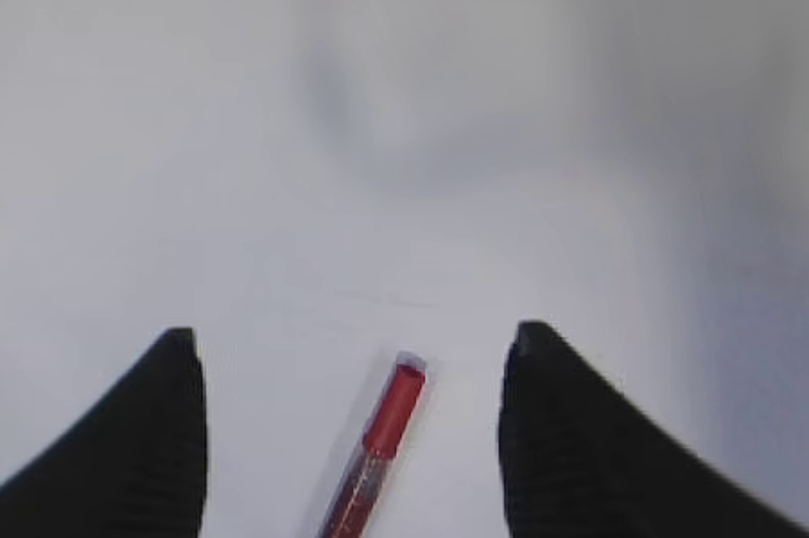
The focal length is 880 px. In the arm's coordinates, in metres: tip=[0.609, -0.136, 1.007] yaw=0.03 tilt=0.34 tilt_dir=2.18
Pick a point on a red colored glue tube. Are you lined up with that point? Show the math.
Red colored glue tube: at (347, 517)
Where the gripper would land: (446, 152)
Gap right in the image ≈ -0.035 m
Gap up in the image ≈ -0.136 m
Image right, in the arm's axes = (cos(yaw), sin(yaw)) = (cos(0.03), sin(0.03)) = (1.000, 0.030)
Image up, in the arm's axes = (-sin(yaw), cos(yaw)) = (-0.030, 1.000)
Move = gap right × image right + gap up × image up = -0.035 × (1.000, 0.030) + (-0.136) × (-0.030, 1.000) = (-0.031, -0.137) m
Target = tip + move = (0.609, -0.136) + (-0.031, -0.137) = (0.578, -0.273) m
Length of the move = √((-0.031)² + (-0.137)²) = 0.140 m
Lined up (within 0.02 m)? 0.140 ≥ 0.02, so no
